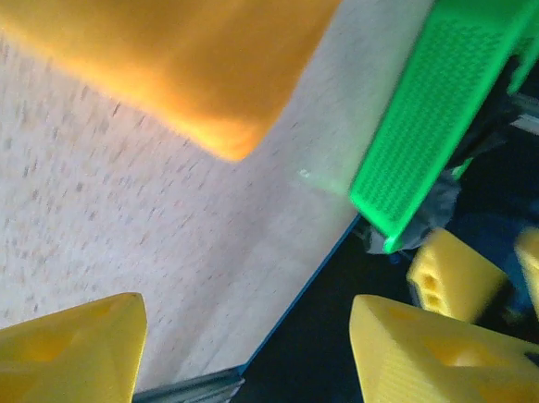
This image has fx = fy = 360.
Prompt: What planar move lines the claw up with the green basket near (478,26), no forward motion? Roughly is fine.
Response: Right 23 centimetres, then up 5 centimetres

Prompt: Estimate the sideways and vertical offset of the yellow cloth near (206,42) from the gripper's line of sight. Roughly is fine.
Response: Left 2 centimetres, then up 6 centimetres

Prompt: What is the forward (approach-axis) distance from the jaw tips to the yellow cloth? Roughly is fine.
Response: ~10 centimetres

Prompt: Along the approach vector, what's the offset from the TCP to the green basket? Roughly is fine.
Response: ~32 centimetres

